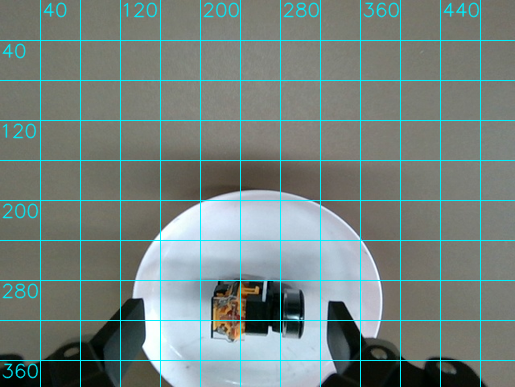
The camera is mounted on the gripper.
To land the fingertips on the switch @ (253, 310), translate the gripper 0.3 in to the right, 1.0 in down and 2.0 in forward.
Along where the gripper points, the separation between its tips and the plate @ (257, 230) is 2.9 in.
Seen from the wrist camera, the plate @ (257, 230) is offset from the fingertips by 0.4 in to the right.
